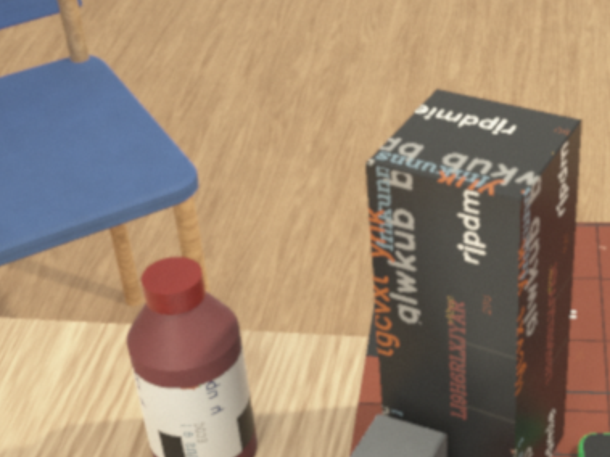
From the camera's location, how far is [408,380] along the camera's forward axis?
1.931ft

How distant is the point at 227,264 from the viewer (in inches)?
84.62

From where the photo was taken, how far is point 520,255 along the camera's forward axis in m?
0.510

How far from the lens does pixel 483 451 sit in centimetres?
58.8

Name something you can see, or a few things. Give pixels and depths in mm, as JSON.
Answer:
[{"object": "bottle", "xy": [190, 378], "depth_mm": 604}, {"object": "box", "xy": [477, 287], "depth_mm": 531}]

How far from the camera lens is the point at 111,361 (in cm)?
73.9

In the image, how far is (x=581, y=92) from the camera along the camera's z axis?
8.279ft

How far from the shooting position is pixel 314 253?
7.066ft
